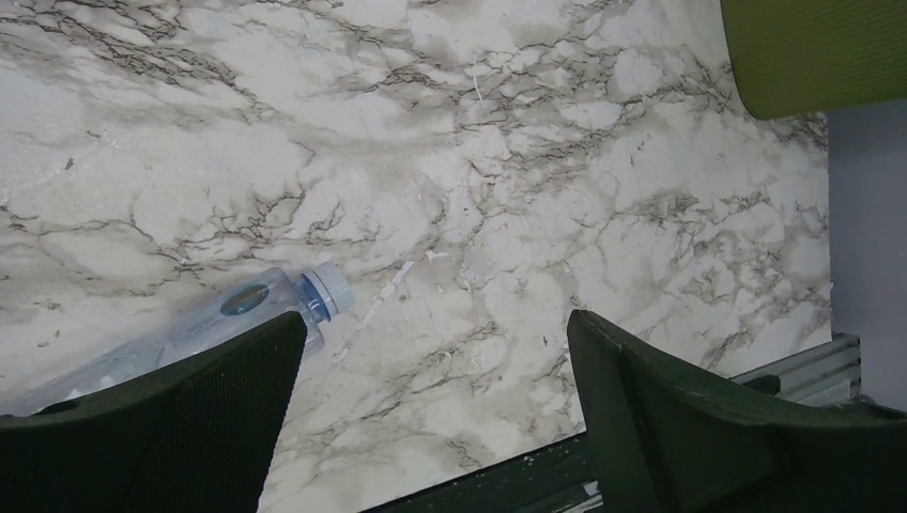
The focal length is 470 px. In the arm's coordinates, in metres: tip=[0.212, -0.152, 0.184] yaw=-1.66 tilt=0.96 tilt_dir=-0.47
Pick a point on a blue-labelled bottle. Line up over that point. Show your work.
Blue-labelled bottle: pixel (316, 294)
Spot straight below the gripper: (334, 292)
Gap right in the picture ≈ -0.010 m
Gap up in the picture ≈ -0.001 m
Picture right, in the arm's axes = (cos(yaw), sin(yaw)) = (cos(-1.66), sin(-1.66)) = (-0.089, -0.996)
Picture up, in the arm's axes = (-sin(yaw), cos(yaw)) = (0.996, -0.089)
Move = gap right * picture right + gap up * picture up = -0.010 * (-0.089, -0.996) + (-0.001) * (0.996, -0.089) = (0.000, 0.010) m
Target = tip + move = (0.212, -0.152) + (0.000, 0.010) = (0.212, -0.142) m
Length of the move = sqrt(0.000^2 + 0.010^2) = 0.010 m
Lined up before moving (within 0.02 m)? 0.010 < 0.02, so yes
